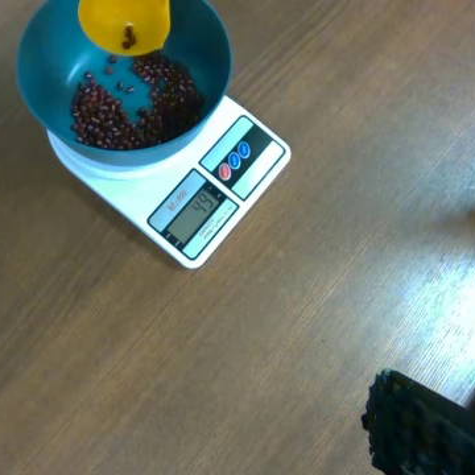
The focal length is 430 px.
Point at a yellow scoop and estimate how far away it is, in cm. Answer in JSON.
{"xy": [124, 24], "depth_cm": 30.8}
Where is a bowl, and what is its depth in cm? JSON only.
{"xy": [57, 53], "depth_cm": 37.5}
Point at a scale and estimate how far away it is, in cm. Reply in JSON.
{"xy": [185, 197], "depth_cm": 39.1}
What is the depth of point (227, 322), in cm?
38.1
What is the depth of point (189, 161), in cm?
39.7
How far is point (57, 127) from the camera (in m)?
0.366
